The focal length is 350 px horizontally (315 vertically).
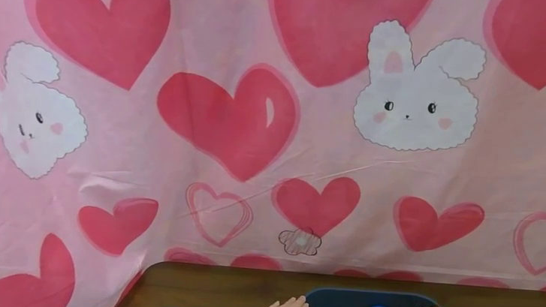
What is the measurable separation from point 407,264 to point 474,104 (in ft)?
1.185

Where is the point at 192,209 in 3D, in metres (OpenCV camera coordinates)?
(-0.162, 0.128, 0.707)

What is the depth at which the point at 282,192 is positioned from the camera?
630mm

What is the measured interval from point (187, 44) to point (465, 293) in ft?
2.325

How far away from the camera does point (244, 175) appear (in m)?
0.626

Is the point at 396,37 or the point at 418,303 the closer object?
the point at 396,37

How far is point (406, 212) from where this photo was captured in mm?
596

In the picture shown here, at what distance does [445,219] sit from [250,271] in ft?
1.430

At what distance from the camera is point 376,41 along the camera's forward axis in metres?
0.494

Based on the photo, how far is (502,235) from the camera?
0.590 m

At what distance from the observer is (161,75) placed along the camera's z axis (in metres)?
0.535

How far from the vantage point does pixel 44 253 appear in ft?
1.466

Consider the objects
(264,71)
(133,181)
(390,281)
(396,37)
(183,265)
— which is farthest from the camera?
(183,265)

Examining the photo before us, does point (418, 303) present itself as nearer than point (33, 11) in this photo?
No

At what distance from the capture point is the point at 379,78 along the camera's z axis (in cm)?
51.5

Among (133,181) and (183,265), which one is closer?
(133,181)

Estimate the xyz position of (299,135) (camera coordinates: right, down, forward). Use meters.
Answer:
(0.043, -0.032, 0.568)

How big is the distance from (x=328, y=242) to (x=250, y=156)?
0.808ft

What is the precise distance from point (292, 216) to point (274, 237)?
72 mm

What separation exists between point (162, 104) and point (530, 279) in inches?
30.02

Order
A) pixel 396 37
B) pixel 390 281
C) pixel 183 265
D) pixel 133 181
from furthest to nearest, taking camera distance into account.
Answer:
pixel 183 265, pixel 390 281, pixel 133 181, pixel 396 37

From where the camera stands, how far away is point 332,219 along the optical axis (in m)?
0.644

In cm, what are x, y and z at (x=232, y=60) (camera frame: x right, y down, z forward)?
(-6.2, -15.8, 56.5)
